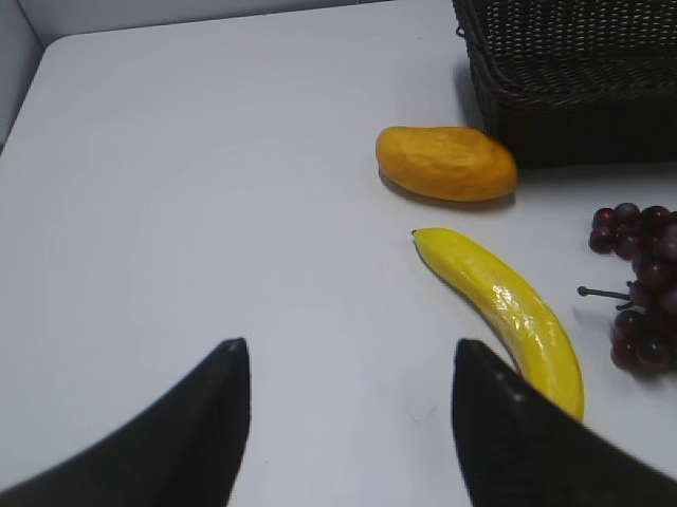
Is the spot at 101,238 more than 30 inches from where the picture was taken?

No.

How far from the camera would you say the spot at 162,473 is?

Depth: 2.7 inches.

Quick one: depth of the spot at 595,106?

It's roughly 15.8 inches from the lens.

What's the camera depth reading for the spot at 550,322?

Roughly 13.2 inches from the viewpoint.

